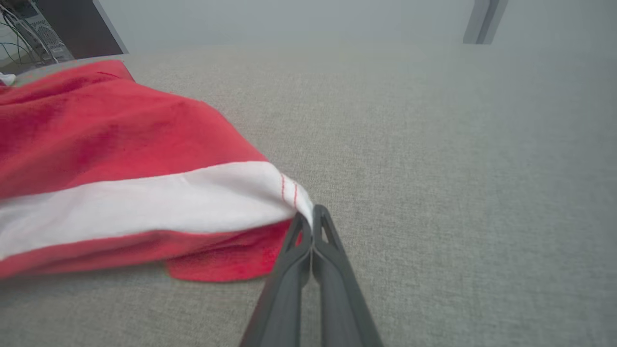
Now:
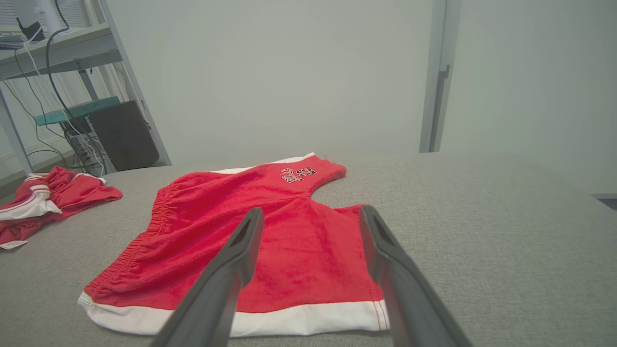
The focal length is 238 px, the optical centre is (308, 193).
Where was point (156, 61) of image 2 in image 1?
out of view
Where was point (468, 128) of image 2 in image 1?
[539, 14]
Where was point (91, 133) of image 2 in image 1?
[38, 16]
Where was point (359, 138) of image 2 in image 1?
[379, 19]
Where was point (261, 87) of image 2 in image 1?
out of view
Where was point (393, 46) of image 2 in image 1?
out of view
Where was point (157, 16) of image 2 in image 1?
out of view
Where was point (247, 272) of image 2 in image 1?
on the gripper
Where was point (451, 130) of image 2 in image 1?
[514, 14]
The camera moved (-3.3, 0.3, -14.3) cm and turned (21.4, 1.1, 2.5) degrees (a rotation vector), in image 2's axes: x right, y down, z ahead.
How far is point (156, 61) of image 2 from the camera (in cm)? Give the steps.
In image 1: out of view, so can't triangulate
Depth ~ 76.2 cm
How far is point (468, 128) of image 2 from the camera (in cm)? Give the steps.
In image 1: (539, 14)
Lens distortion: too large to triangulate
Depth ~ 71.2 cm
